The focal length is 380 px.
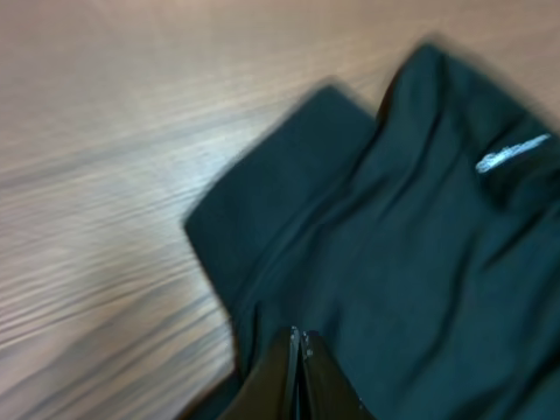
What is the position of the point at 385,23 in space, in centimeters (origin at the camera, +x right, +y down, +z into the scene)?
(8.0, -14.1, 28.2)

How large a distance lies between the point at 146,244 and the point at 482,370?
0.793 feet

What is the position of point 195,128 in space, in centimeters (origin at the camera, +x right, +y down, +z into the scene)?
(-5.2, -5.0, 23.8)

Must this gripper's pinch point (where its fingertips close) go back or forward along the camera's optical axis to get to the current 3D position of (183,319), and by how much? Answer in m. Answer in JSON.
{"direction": "forward", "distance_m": 0.125}

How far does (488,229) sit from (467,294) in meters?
0.05

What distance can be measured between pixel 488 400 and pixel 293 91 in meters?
0.25

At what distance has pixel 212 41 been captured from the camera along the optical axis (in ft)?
0.81

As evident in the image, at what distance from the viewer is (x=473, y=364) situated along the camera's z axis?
25.7 cm

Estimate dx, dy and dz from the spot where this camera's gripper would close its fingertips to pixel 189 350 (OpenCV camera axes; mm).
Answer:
(-56, 46, 123)

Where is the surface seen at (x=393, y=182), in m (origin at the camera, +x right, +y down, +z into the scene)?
(0.080, -0.019, 0.263)

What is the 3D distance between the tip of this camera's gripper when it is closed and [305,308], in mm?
144

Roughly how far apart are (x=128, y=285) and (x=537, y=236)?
0.974 feet

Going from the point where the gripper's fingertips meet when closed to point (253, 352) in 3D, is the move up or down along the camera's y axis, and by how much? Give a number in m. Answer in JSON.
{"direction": "down", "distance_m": 0.051}

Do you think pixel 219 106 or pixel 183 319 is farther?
pixel 219 106

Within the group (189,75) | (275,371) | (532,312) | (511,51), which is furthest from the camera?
(511,51)

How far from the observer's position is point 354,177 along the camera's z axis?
256 millimetres

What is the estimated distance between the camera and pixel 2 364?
0.650ft

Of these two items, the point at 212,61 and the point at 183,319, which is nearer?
the point at 183,319

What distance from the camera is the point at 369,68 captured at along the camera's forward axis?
0.895 feet

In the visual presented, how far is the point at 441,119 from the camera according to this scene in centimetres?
28.3

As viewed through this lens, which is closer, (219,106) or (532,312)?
(219,106)

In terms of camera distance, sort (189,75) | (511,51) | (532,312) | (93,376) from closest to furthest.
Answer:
(93,376) → (189,75) → (532,312) → (511,51)

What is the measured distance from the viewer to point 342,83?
26.6 cm

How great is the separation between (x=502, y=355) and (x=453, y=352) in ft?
0.14

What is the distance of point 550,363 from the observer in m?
0.27

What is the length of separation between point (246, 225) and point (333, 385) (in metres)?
0.18

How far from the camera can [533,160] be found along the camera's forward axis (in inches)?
11.45
